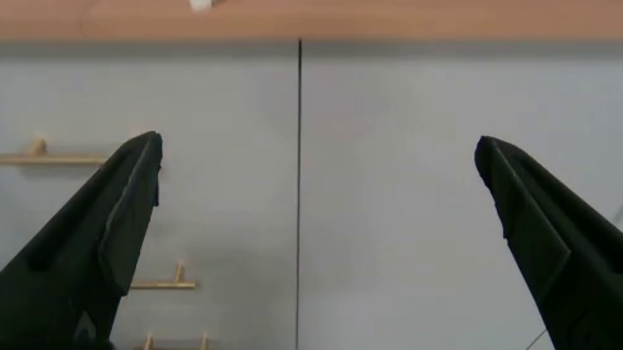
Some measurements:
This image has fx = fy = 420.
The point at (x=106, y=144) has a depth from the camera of 15.2 inches.
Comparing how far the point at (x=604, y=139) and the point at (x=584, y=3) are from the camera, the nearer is the point at (x=584, y=3).
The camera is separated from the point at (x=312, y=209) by 19.4 inches.
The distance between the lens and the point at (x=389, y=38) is 12.4 inches.
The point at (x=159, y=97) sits 13.5 inches from the camera.
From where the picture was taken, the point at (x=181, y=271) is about 23.2 inches away.
